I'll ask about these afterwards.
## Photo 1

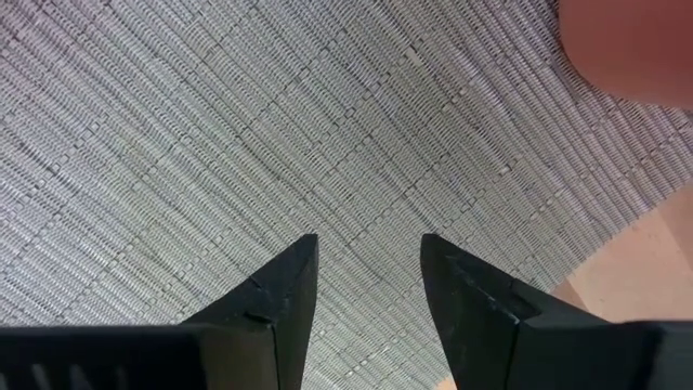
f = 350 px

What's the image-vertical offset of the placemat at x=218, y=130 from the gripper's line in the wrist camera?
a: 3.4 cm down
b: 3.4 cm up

b

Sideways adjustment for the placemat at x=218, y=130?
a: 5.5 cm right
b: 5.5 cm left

b

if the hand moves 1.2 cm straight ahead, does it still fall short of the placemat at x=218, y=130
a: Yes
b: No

a

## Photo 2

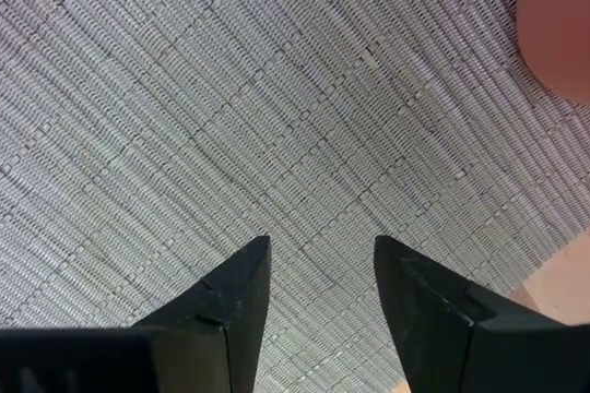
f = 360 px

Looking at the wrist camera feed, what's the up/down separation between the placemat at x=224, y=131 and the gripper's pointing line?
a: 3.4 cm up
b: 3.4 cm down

a

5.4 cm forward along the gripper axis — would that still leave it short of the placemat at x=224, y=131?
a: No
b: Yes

a

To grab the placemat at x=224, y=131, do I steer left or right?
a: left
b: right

a

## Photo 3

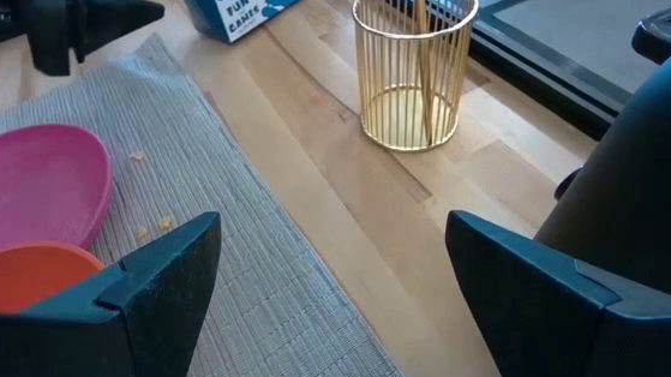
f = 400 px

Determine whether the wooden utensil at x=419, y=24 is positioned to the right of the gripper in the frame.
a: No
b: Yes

b

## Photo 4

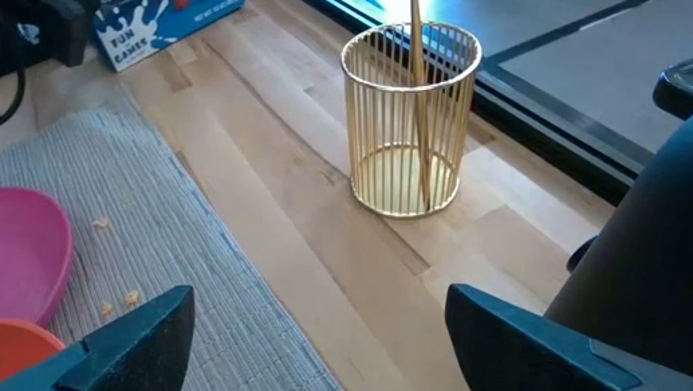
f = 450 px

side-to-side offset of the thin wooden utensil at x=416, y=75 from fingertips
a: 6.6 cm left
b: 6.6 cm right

b

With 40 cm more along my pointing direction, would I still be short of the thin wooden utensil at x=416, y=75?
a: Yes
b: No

b

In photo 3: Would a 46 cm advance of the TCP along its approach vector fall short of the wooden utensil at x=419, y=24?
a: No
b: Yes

a

